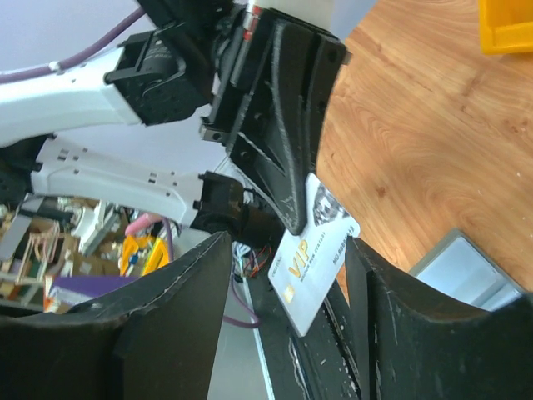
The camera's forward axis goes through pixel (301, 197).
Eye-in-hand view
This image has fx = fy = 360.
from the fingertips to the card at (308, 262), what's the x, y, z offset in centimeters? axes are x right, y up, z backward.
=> (1.0, -2.0, -6.1)
